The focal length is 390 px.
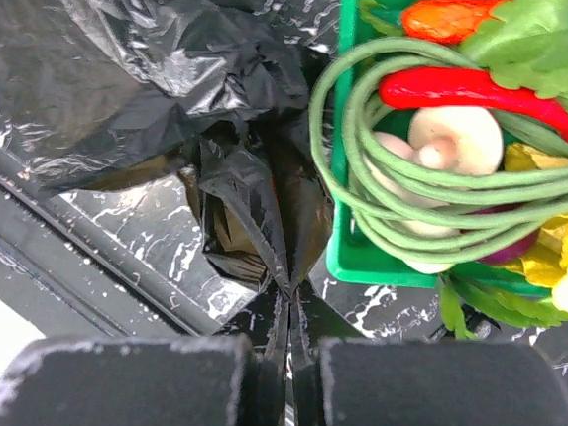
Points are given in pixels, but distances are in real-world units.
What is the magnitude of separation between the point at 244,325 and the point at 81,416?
0.193 feet

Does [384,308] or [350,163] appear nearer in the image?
[350,163]

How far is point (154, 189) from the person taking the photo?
413 millimetres

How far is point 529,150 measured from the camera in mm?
319

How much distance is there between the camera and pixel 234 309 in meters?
0.10

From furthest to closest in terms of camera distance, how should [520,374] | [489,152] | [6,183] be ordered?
[6,183], [489,152], [520,374]

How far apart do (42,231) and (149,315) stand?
6.05 inches

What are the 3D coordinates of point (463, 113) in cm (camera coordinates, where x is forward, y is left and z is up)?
(30.0, -14.1, 7.8)

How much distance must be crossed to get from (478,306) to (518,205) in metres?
0.08

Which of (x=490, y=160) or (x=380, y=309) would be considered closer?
(x=490, y=160)

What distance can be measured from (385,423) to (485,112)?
312 millimetres

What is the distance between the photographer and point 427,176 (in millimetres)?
278

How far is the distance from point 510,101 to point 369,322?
0.812ft

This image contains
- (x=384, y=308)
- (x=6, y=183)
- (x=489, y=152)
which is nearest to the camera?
(x=489, y=152)

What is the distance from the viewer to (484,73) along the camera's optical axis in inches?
11.23

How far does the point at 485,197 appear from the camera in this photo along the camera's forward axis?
0.897 ft

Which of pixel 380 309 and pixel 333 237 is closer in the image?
pixel 333 237

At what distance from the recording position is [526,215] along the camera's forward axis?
0.882 ft

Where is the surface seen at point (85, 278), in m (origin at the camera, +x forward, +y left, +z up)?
(0.447, 0.227, -0.076)

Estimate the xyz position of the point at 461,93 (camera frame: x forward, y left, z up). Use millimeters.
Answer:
(285, -132, 89)

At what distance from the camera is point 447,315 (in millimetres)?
286

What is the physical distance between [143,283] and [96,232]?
0.252 ft

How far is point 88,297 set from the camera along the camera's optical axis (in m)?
0.45
